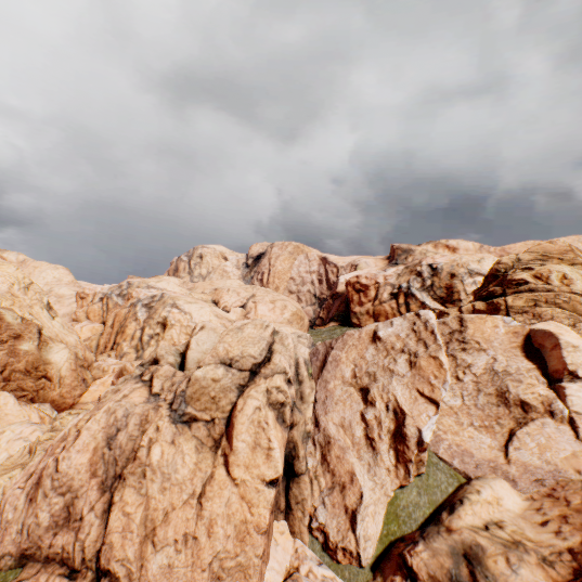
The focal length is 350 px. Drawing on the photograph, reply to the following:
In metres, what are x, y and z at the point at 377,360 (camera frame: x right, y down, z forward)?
(3.46, 2.79, 13.80)

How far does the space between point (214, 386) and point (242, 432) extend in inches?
96.4

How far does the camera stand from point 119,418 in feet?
44.5

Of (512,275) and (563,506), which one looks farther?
(512,275)

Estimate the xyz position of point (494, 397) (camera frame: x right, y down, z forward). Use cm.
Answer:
(768, 403, 1304)

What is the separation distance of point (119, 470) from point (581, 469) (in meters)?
15.5

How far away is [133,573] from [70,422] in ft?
33.0

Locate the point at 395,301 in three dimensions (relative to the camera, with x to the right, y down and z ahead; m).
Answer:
(20.21, 2.23, 67.22)

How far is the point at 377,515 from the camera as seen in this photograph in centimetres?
1110

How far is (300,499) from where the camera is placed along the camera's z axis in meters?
11.9

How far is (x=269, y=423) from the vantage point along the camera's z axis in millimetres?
11696

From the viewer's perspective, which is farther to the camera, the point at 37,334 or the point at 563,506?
the point at 37,334

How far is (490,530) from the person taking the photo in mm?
9374

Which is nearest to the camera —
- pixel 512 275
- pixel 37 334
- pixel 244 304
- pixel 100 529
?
pixel 100 529

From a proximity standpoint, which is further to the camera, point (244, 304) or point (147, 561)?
point (244, 304)

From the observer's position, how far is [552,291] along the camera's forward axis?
52.2 ft

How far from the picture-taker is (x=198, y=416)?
1353 cm

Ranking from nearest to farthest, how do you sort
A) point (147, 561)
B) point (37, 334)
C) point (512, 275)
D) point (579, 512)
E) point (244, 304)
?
1. point (579, 512)
2. point (147, 561)
3. point (512, 275)
4. point (37, 334)
5. point (244, 304)

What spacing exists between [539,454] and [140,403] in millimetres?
14491

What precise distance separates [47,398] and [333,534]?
123 ft

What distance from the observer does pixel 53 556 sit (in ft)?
38.4

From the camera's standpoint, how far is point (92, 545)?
11.6 m

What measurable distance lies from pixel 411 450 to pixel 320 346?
5.83 metres
